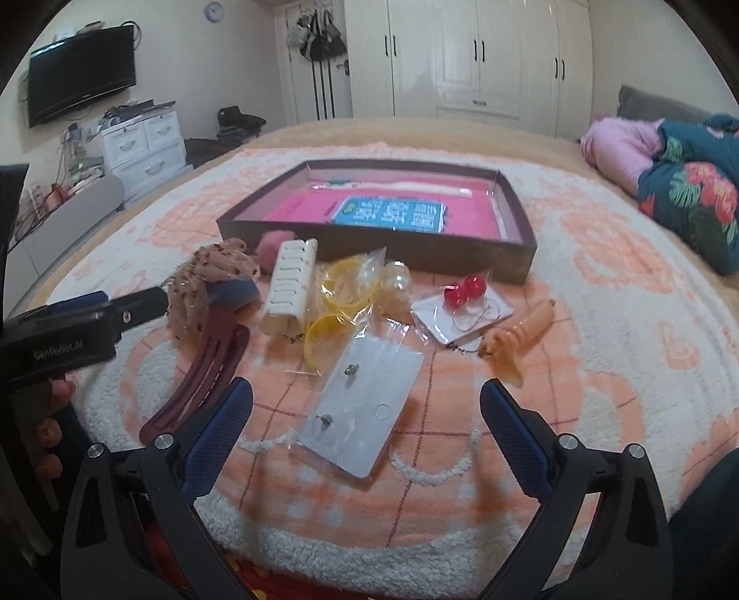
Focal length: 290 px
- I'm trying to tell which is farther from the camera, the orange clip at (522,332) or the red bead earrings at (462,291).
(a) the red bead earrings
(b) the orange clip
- a
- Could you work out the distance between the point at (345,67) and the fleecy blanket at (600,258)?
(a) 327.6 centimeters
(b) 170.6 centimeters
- a
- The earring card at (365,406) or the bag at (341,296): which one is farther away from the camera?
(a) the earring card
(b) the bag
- b
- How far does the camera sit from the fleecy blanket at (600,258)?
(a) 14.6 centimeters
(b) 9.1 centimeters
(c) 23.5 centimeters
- c
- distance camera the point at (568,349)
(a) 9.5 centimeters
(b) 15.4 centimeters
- b
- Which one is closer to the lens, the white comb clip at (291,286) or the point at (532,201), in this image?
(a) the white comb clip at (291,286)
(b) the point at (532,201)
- a
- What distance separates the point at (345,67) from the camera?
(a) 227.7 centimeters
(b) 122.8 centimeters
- a
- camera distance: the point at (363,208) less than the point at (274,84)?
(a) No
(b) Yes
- b
